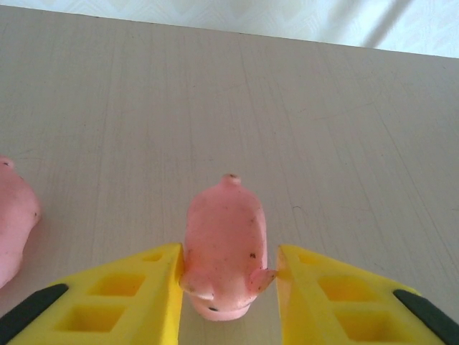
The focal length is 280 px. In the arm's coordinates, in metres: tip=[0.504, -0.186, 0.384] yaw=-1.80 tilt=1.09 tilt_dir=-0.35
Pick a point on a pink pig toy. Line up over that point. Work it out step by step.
Pink pig toy: pixel (225, 276)
Spot straight below the gripper: (231, 258)
Gap right in the picture: about -0.004 m
Gap up in the picture: about -0.007 m
Picture right, in the arm's axes = (cos(yaw), sin(yaw)) = (cos(-1.80), sin(-1.80)) = (-0.227, -0.974)
Picture up, in the arm's axes = (-sin(yaw), cos(yaw)) = (0.974, -0.227)
Move = gap right * picture right + gap up * picture up = -0.004 * (-0.227, -0.974) + (-0.007) * (0.974, -0.227) = (-0.006, 0.005) m
Target = tip + move = (0.504, -0.186) + (-0.006, 0.005) = (0.498, -0.181) m
Distance to move = sqrt((-0.006)^2 + 0.005^2) = 0.008 m
Lined up to begin with (within 0.02 m)? 0.008 < 0.02, so yes
